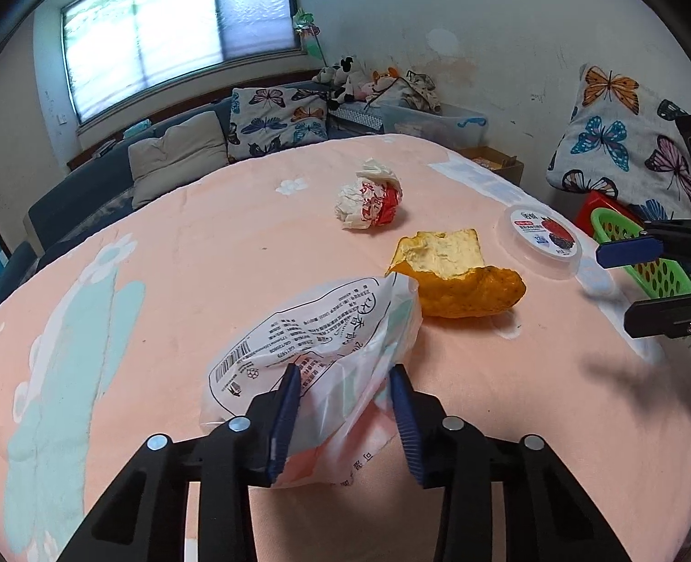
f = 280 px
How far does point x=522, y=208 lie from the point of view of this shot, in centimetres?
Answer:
Approx. 24.0 centimetres
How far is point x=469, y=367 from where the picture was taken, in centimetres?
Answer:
Approx. 14.6 centimetres
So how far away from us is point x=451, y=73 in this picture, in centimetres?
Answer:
Approx. 98.9 centimetres
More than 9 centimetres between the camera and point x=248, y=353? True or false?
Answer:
True
